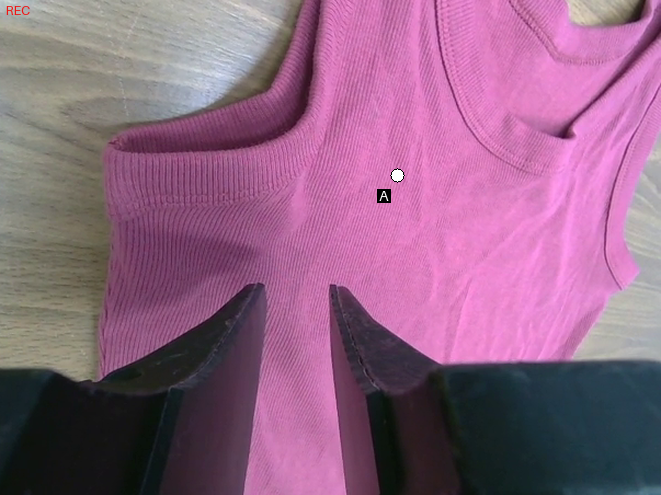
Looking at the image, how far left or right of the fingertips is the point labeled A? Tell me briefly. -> Should be 4.4 centimetres right.
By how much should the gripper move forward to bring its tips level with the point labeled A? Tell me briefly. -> 6.5 centimetres forward.
